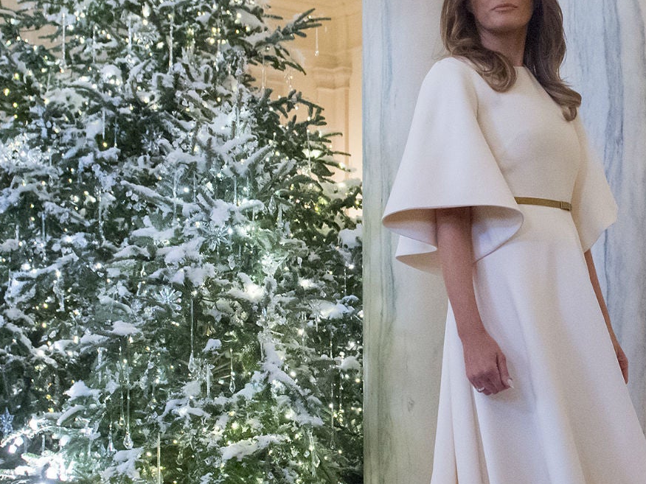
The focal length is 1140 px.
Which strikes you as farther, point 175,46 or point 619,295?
point 175,46

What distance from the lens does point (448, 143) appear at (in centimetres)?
268

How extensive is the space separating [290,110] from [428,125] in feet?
9.57

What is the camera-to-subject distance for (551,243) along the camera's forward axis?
8.89ft

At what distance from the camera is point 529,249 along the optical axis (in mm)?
2675

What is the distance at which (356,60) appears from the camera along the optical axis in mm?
22812

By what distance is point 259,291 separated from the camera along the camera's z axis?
466 centimetres

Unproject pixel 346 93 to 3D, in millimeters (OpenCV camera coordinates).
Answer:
(492, -2954, 22604)

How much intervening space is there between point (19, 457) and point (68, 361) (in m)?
0.52

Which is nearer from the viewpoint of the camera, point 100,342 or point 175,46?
point 100,342

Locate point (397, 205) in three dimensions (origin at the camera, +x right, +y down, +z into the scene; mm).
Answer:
(180, -88, 2699)

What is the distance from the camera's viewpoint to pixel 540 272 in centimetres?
266

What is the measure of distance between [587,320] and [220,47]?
3.41 m

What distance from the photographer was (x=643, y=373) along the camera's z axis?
395 centimetres

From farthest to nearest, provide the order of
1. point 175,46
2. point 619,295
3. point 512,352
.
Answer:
point 175,46, point 619,295, point 512,352

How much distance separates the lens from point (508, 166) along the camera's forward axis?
8.94 ft

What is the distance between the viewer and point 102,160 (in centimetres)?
540

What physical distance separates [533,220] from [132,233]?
8.12ft

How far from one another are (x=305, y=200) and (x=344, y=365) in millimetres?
857

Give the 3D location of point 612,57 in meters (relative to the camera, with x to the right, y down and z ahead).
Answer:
(1.05, -0.67, 4.03)

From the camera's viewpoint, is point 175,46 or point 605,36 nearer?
point 605,36

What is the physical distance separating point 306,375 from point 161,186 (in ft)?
3.35

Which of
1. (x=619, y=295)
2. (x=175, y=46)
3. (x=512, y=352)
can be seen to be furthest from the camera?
(x=175, y=46)
